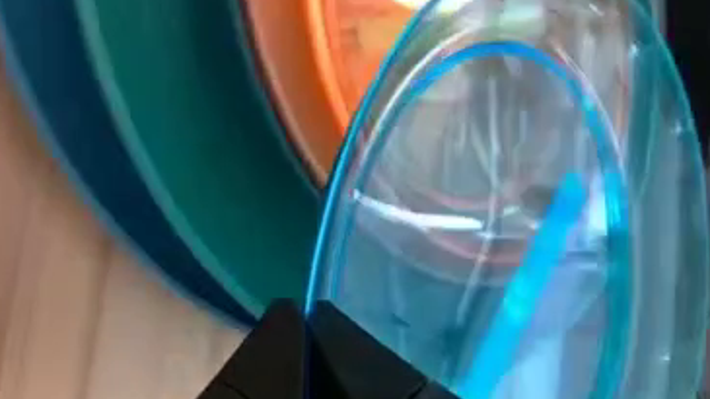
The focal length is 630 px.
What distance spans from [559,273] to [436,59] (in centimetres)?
6.7

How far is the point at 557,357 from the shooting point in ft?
0.567

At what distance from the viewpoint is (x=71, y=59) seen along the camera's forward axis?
0.466 ft

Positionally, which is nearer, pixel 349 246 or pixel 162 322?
pixel 349 246

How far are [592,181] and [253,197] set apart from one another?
0.308ft

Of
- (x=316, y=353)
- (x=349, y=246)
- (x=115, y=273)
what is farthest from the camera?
(x=115, y=273)

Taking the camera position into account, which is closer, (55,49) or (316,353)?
(316,353)

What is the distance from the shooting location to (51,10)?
140 millimetres

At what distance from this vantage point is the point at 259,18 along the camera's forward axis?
154 millimetres

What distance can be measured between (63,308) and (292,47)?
9.3 centimetres

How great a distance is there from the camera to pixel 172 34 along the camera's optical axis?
0.512 ft

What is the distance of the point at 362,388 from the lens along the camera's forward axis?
2.93 inches

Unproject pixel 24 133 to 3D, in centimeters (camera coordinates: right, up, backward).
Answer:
(-8.7, 1.8, -15.5)

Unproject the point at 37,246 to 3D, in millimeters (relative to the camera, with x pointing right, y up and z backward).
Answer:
(-84, -12, -157)

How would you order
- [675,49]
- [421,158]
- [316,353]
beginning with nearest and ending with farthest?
1. [316,353]
2. [421,158]
3. [675,49]

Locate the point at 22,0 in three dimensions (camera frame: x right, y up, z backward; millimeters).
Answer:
(-77, 46, -136)

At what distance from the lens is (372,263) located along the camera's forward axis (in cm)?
13.6

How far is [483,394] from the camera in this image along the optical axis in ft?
0.507

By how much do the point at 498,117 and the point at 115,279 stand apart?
0.112 meters

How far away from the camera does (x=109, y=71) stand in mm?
138

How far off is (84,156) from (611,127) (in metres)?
0.146

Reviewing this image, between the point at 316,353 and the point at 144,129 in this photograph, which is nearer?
the point at 316,353

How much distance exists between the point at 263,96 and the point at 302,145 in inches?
0.61
